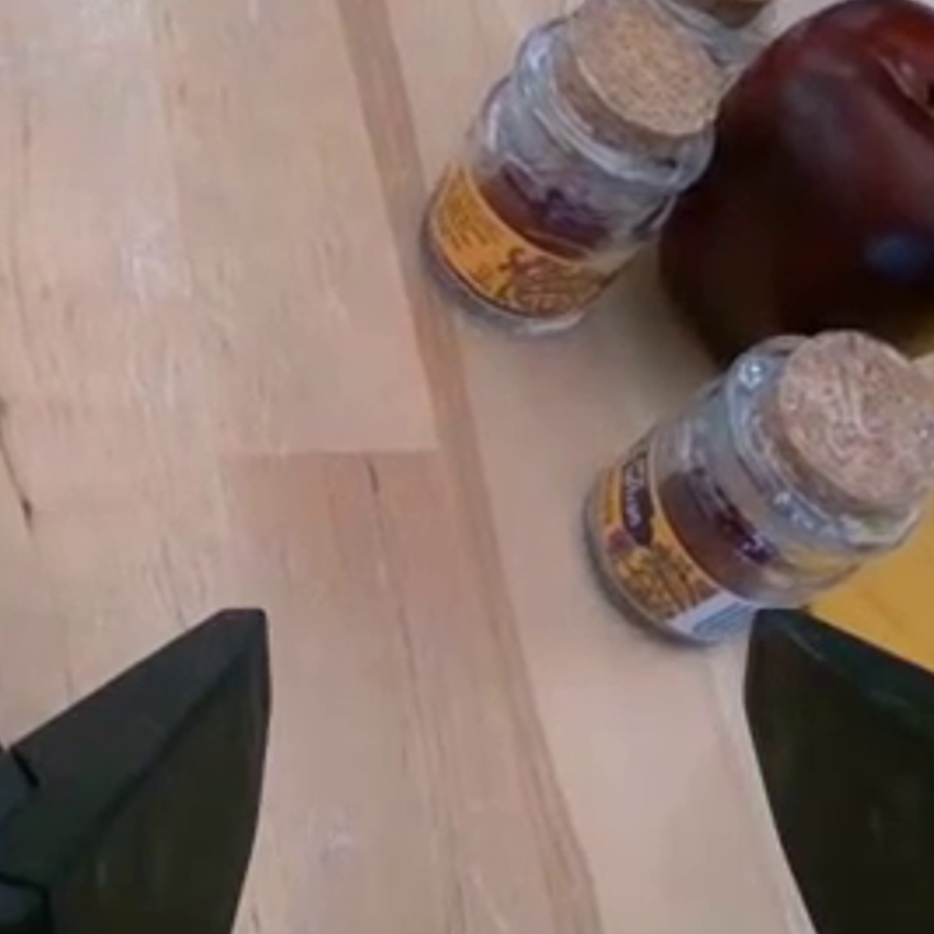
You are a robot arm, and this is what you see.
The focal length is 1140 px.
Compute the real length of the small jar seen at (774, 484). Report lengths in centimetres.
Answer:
about 6.4 cm
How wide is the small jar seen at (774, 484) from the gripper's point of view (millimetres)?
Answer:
about 37 mm
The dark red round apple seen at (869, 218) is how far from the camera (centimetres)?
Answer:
about 19.7 cm
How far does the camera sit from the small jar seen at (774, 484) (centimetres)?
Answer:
about 17.6 cm
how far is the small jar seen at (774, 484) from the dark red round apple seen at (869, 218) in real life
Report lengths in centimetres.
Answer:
about 5.6 cm
